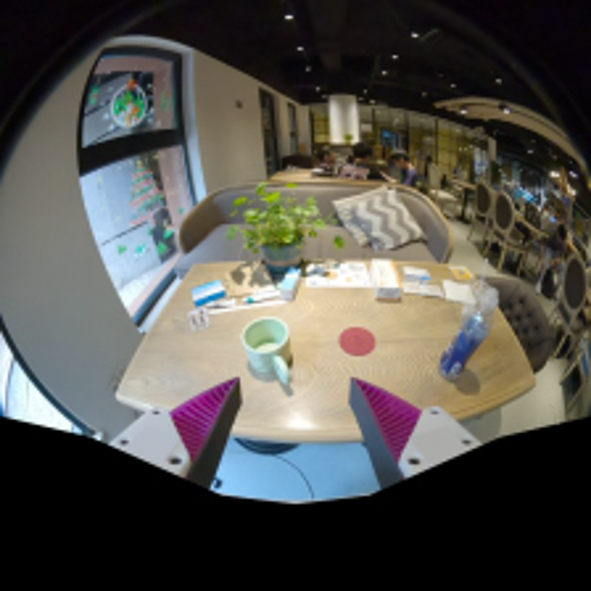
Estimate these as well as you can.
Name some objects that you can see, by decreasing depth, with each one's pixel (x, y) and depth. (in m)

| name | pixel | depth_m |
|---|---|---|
| white cylindrical pendant lamp | [344, 109] | 3.765 |
| gray sofa | [204, 238] | 1.578 |
| zigzag patterned pillow | [341, 207] | 1.446 |
| zigzag patterned pillow | [386, 225] | 1.342 |
| white paper sheet | [346, 275] | 0.776 |
| white paper sheet | [418, 288] | 0.696 |
| blue and white box | [212, 291] | 0.695 |
| blue and white box | [288, 283] | 0.683 |
| green potted plant | [275, 225] | 0.679 |
| white paper sheet | [455, 291] | 0.672 |
| white box | [386, 280] | 0.652 |
| light green mug | [267, 341] | 0.546 |
| red round coaster | [357, 341] | 0.545 |
| blue plastic bottle | [476, 328] | 0.338 |

